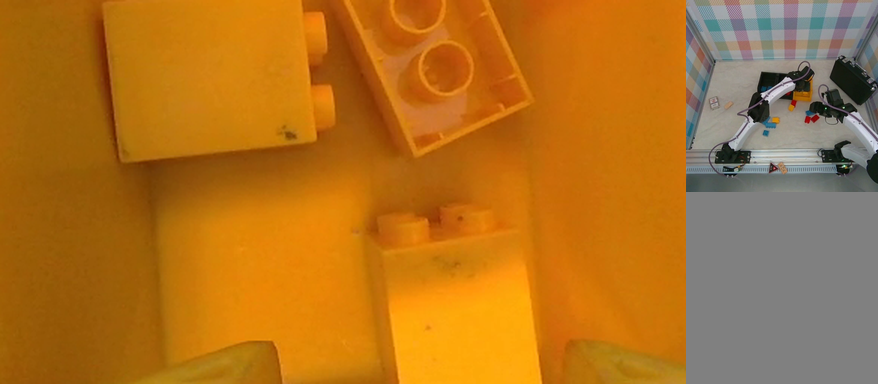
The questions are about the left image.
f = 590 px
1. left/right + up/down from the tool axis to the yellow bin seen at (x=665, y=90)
4.6 centimetres to the right, then 3.4 centimetres up.
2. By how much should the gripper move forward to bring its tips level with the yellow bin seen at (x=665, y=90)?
About 3.6 centimetres.
